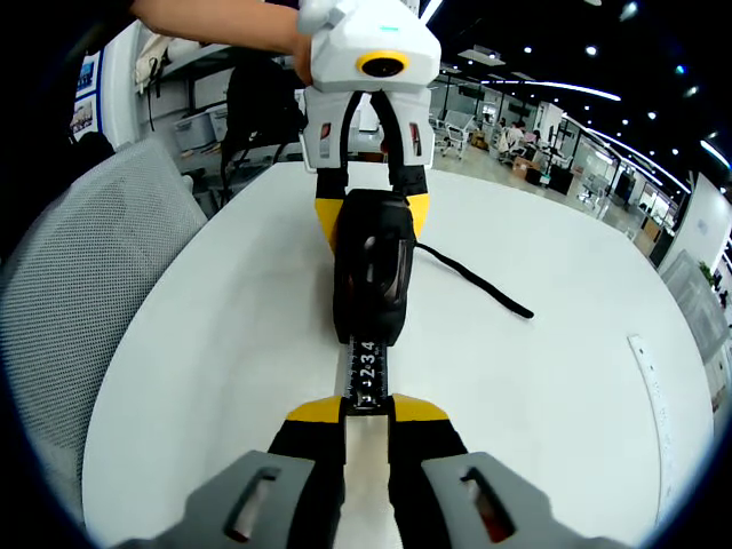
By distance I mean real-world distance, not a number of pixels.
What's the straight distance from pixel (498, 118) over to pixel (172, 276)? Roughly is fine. The segment joining pixel (498, 118) and pixel (172, 276) has a length of 637 cm.
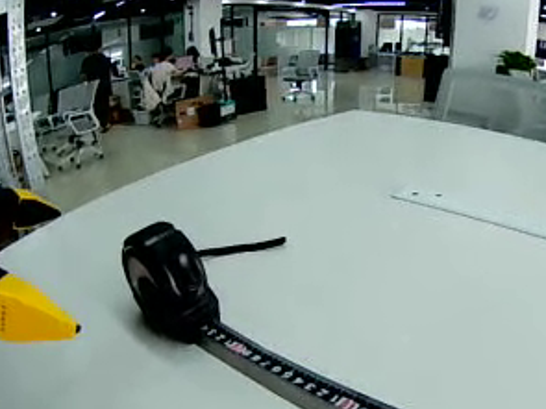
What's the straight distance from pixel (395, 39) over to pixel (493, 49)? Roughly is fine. The segment joining pixel (395, 39) and pixel (493, 49) has a length of 162 cm.
